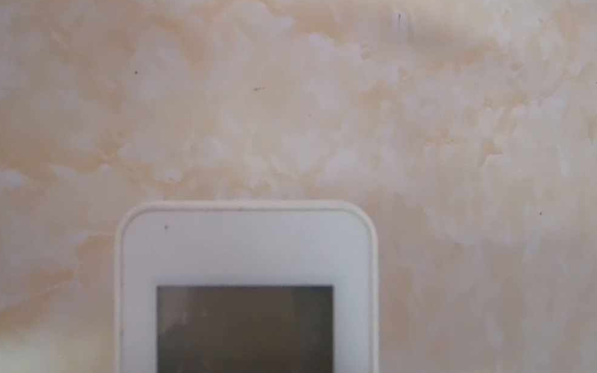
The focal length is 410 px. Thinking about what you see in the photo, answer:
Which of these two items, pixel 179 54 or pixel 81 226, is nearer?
pixel 81 226

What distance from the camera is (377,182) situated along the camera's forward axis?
219mm

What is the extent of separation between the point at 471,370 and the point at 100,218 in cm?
23.6

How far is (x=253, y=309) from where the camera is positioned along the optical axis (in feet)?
0.263

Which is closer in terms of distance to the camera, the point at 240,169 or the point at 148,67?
the point at 148,67

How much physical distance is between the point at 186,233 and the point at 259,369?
0.097 ft

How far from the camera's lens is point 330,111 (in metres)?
0.203

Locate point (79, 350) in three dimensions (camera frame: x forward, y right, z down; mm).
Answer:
(131, -77, 54)

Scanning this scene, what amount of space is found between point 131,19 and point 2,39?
0.044 metres

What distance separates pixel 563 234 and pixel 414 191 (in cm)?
16.6

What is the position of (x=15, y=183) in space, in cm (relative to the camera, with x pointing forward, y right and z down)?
(12.3, -9.4, -0.1)

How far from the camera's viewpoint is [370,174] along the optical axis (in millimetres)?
217

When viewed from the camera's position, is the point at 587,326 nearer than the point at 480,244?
No

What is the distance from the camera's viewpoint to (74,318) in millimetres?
131

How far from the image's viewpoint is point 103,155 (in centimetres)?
14.0

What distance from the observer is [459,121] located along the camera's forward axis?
0.261 meters

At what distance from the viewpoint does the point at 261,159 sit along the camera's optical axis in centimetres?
17.8

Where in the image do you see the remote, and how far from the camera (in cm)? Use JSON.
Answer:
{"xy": [247, 250], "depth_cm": 8.1}
